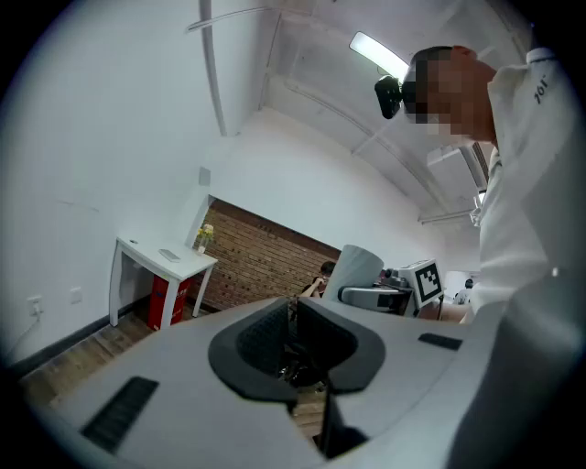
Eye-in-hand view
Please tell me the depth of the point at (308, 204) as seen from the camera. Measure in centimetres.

about 175 cm

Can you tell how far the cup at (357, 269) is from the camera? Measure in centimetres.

about 21 cm

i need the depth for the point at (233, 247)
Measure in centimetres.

about 164 cm

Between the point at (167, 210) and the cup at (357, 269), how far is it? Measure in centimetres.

about 157 cm

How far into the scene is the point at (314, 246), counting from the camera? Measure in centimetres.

about 189 cm

